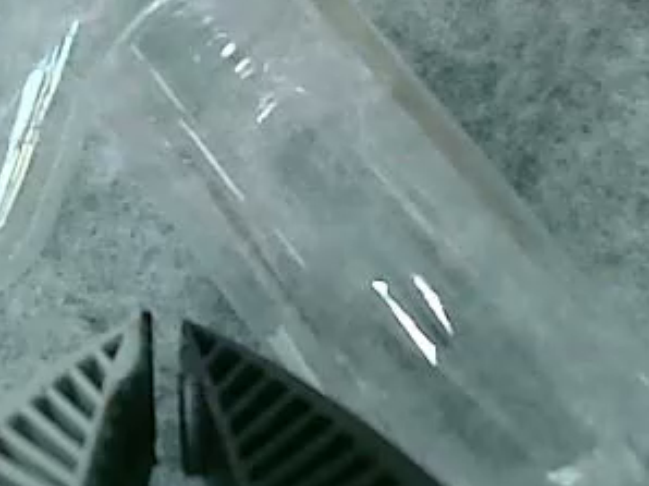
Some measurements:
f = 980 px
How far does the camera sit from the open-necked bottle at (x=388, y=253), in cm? 17.0
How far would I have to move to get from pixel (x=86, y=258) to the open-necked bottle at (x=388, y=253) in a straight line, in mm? 52
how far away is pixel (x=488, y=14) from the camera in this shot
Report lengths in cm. 18.4
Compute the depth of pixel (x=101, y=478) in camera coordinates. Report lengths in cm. 9.8
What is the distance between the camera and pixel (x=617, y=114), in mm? 179
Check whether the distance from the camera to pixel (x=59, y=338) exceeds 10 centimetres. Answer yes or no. yes
